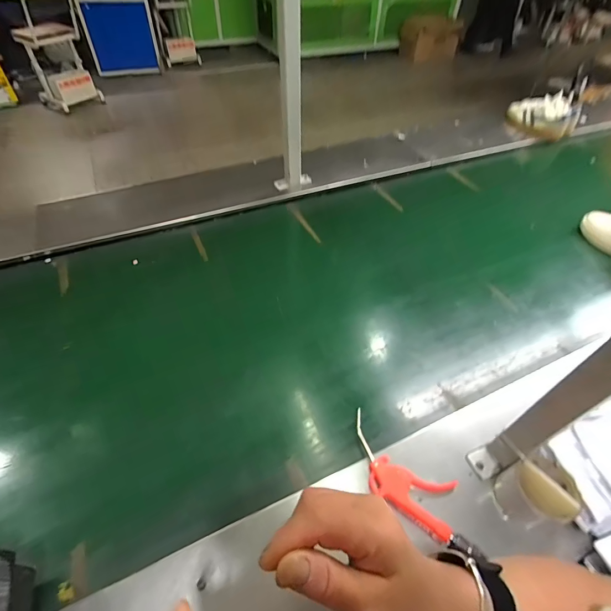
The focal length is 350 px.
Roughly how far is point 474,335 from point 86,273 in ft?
2.948

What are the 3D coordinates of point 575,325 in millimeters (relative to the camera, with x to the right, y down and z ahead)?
(612, 46, 801)

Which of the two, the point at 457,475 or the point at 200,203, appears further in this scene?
the point at 200,203

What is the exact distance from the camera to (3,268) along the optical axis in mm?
812

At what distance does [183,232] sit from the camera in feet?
3.140

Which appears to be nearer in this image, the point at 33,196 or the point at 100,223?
the point at 100,223

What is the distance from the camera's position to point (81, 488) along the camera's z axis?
22.30 inches

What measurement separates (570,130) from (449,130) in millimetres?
422

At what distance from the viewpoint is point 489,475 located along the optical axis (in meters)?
0.544

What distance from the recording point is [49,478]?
1.809ft

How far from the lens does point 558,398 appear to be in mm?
429

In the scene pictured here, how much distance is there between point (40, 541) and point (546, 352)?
93.4 centimetres

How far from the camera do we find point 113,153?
90.01 inches

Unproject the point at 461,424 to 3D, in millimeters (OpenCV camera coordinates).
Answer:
(265, 202, 599)

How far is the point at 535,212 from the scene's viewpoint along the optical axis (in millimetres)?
1045

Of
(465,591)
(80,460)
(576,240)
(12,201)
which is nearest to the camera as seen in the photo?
(465,591)

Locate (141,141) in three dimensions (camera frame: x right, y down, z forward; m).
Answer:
(-1.044, -1.048, 2.254)

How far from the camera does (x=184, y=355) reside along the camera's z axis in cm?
72.1

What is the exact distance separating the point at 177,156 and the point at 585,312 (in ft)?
7.772

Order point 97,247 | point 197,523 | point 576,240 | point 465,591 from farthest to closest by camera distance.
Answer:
point 576,240 > point 97,247 > point 197,523 > point 465,591

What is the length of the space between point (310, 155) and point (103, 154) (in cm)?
171.6

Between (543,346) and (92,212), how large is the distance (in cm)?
115.8

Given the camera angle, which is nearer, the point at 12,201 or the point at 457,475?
the point at 457,475
